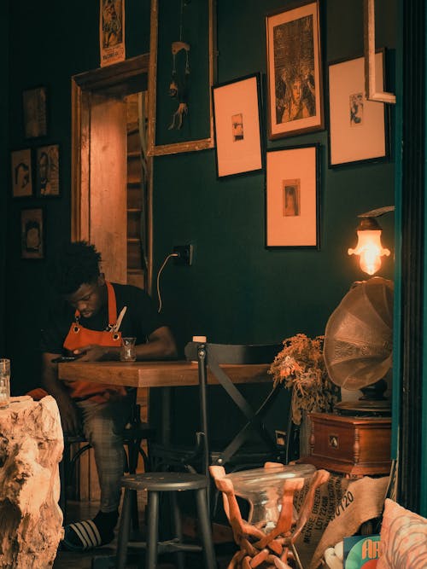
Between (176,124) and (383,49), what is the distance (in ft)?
5.83

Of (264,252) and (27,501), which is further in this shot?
(264,252)

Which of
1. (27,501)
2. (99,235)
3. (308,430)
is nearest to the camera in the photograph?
(27,501)

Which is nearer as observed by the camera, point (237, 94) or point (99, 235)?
point (237, 94)

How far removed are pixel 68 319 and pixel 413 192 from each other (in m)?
2.59

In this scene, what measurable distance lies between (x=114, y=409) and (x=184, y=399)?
612mm

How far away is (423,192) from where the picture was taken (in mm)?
3848

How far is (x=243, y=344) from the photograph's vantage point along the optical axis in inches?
224

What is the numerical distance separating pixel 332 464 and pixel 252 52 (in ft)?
7.69

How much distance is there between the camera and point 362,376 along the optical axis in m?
4.33

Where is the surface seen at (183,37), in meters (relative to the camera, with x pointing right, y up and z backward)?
(-0.17, 1.37, -6.12)

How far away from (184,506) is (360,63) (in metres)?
2.66

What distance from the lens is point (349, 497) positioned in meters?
4.07

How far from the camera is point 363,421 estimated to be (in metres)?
4.12

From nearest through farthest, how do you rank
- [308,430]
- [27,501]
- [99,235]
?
[27,501], [308,430], [99,235]

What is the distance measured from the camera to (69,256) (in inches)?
230

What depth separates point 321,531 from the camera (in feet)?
13.9

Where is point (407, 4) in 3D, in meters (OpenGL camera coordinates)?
(0.69, 1.00, -3.92)

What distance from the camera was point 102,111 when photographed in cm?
722

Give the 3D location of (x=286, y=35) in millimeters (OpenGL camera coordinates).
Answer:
(353, 1206, -5324)

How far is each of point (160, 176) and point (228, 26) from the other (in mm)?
998

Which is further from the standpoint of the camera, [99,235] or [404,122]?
[99,235]

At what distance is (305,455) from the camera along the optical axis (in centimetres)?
470
